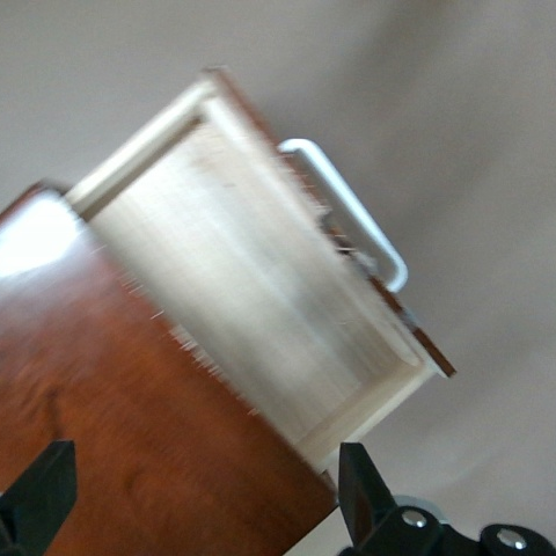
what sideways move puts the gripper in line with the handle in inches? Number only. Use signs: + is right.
4.9
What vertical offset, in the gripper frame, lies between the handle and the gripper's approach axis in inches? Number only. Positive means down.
-3.8
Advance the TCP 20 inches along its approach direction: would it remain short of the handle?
no
